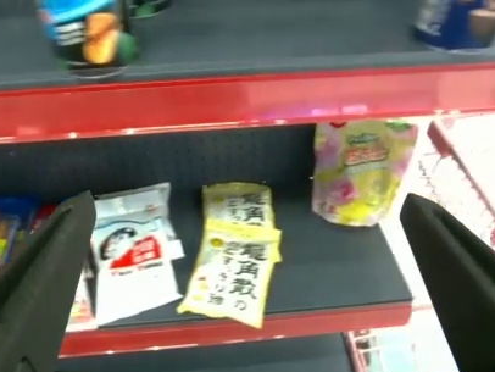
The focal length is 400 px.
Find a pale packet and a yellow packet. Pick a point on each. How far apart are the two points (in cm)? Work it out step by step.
Pale packet: at (362, 171), depth ≈ 70.7 cm
Yellow packet: at (242, 255), depth ≈ 69.3 cm
Difference across the image ≈ 25.8 cm
Depth difference = 70.7 − 69.3 = 1.4 cm
Distance = √(difference across the image² + depth difference²) = √(25.8² + 1.4²) = 25.8 cm
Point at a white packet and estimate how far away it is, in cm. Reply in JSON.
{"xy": [132, 249], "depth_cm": 68.1}
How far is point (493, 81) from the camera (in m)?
0.34
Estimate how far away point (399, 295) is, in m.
0.67
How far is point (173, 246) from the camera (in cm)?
70.0
